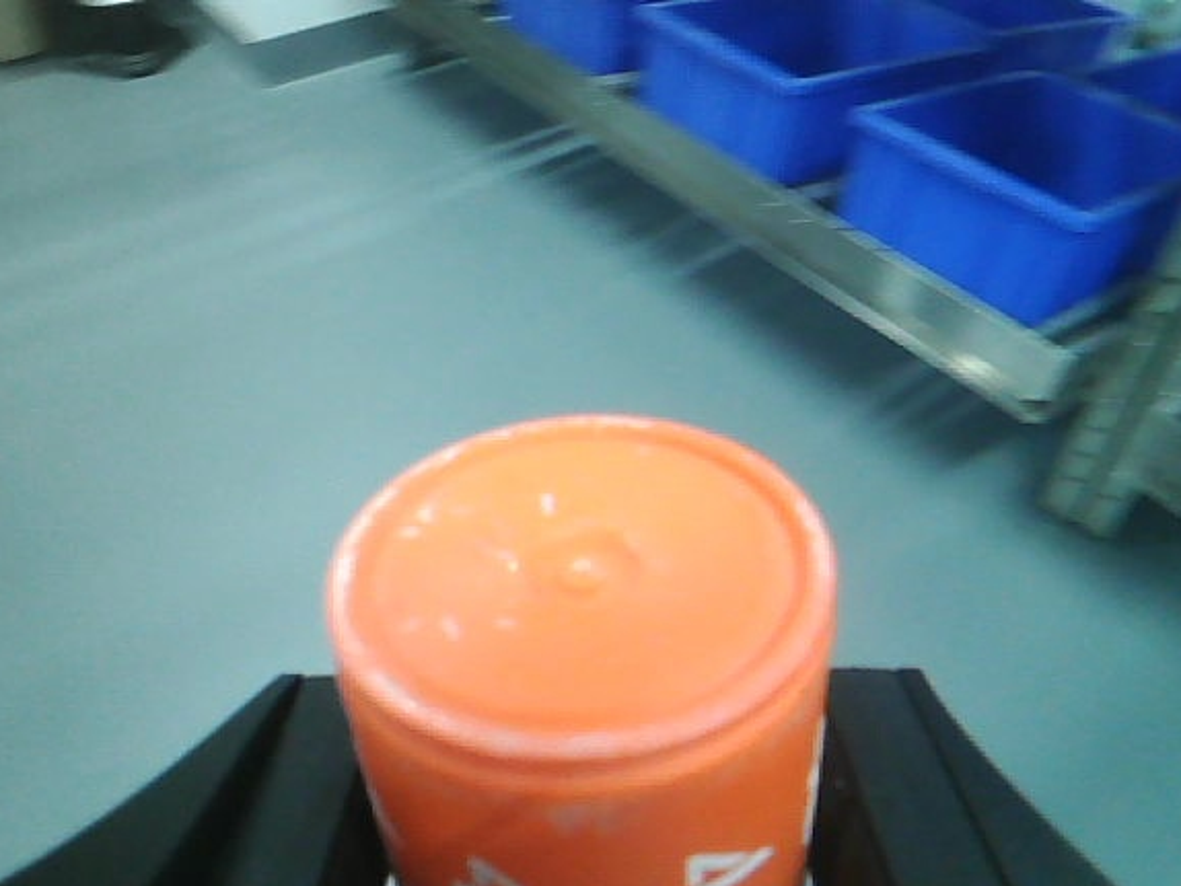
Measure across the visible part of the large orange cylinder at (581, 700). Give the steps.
Actual size ≈ 4.5 cm
Edge pixels: (342, 700), (826, 700)
Apparent size = 826 − 342 = 484 px
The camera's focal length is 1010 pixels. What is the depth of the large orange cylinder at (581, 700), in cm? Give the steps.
Depth = focal length × actual size ÷ apparent size = 1010 × 4.5 ÷ 484 = 9.4 cm
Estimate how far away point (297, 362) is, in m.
1.75
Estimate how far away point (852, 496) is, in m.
1.56
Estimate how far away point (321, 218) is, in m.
2.04
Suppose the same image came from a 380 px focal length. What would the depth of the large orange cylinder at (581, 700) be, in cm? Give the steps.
Depth = focal length × actual size ÷ apparent size = 380 × 4.5 ÷ 484 = 3.5 cm
